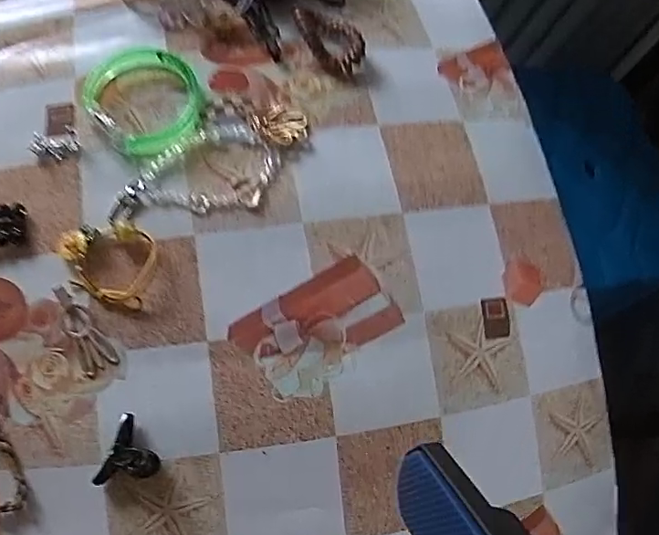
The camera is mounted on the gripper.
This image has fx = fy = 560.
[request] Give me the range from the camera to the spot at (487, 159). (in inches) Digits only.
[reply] 15.3
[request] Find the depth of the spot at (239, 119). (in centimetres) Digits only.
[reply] 35.7
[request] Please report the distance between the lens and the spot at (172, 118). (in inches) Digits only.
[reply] 13.7
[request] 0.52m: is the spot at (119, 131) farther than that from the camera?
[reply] No.
